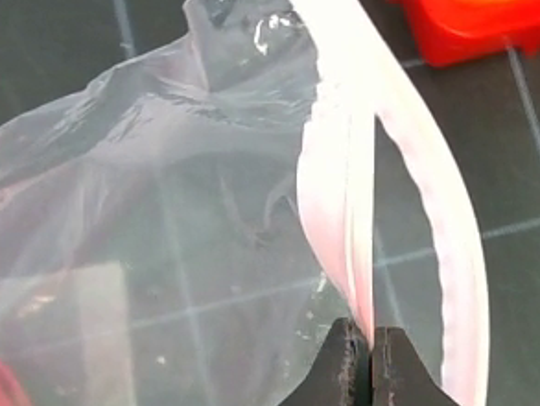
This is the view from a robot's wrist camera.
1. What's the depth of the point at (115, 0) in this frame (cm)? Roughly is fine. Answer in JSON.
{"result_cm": 42}
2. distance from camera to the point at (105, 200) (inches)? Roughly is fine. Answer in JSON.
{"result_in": 15}
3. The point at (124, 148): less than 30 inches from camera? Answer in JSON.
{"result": true}
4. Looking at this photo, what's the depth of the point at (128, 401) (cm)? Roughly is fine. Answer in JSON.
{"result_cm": 37}
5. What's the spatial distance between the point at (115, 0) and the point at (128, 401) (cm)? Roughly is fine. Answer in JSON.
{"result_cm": 22}
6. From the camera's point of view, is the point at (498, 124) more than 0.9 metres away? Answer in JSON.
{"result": false}
